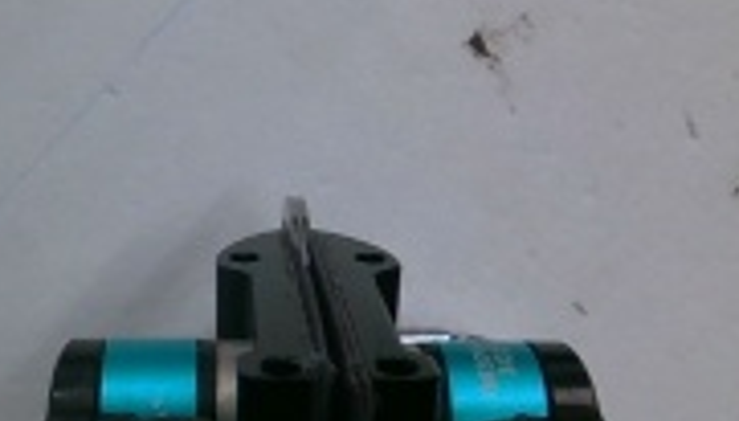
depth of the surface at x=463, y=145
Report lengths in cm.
About 14.4 centimeters.
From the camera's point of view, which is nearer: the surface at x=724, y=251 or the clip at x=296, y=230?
The clip at x=296, y=230.
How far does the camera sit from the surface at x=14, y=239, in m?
About 0.117 meters.
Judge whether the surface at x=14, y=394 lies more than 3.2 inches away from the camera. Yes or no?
Yes.
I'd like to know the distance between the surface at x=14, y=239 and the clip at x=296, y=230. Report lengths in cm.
About 4.1 centimeters.
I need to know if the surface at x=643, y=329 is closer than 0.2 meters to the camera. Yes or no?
Yes.
